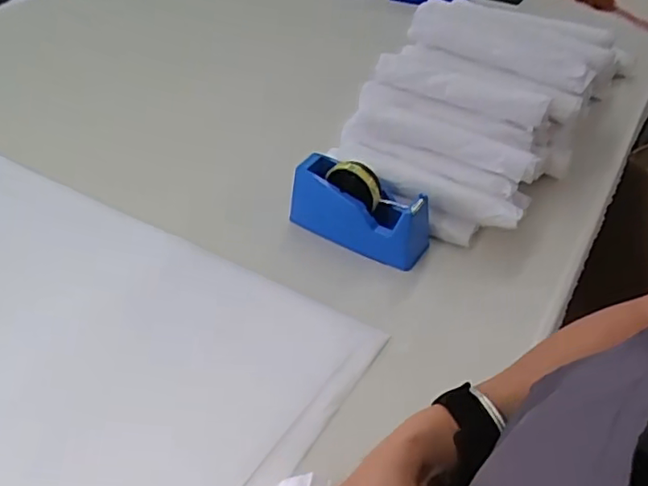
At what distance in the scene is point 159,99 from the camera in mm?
1286

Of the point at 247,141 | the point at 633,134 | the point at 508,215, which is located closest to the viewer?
the point at 508,215

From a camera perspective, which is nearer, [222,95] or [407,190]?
[407,190]

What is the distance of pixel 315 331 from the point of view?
2.564ft

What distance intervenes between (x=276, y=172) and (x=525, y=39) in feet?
2.395

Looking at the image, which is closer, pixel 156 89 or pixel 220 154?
pixel 156 89

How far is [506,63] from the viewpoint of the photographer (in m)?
0.931

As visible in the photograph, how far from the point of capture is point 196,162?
1.453 meters

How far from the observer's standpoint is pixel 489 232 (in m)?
0.905

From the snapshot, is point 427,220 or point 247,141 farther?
point 247,141

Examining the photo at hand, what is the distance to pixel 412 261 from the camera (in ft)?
2.855

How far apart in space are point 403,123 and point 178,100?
1.852 ft

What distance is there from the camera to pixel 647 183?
1.226 meters

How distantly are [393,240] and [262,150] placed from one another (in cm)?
67.9

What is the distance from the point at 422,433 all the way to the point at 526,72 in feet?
2.282

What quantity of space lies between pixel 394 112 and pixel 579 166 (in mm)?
333

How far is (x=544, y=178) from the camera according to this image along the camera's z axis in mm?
963

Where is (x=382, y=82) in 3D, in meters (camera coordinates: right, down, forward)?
(0.099, -0.270, 1.013)

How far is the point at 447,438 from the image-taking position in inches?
15.39

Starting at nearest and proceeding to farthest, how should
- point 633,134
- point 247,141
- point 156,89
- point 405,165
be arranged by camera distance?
point 405,165, point 633,134, point 156,89, point 247,141

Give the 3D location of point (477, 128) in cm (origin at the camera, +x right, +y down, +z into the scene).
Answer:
(23.3, -17.3, 90.1)

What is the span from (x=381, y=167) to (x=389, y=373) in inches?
13.66

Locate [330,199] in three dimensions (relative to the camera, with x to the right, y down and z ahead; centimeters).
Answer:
(1.0, -6.3, 88.5)
